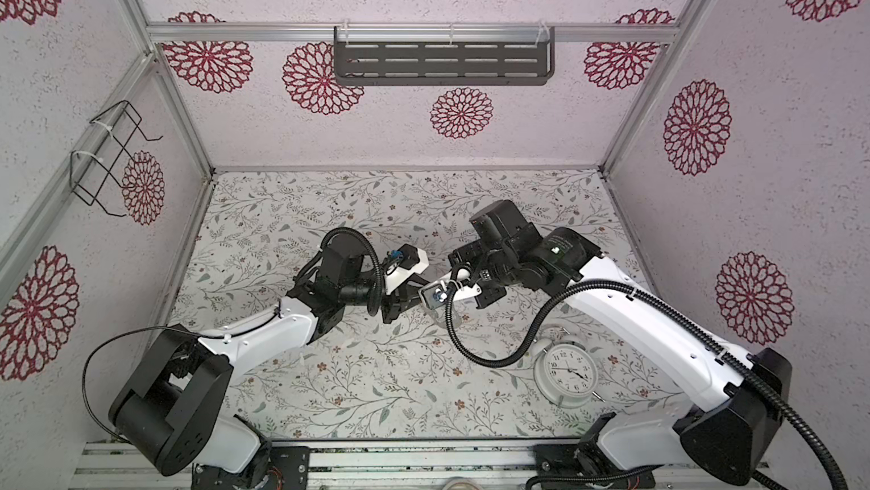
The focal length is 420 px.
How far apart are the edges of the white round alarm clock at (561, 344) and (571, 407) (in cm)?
11.4
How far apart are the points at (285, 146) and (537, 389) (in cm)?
88.6
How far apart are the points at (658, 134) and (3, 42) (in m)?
1.314
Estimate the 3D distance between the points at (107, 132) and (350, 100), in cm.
54.7
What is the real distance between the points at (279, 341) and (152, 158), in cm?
68.2
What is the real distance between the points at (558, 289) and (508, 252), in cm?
7.8
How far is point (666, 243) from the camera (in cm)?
102.6
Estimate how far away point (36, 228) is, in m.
0.638
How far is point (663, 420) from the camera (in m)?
0.531
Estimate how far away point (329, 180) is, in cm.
121.5
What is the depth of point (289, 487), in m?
0.737
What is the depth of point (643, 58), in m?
1.023
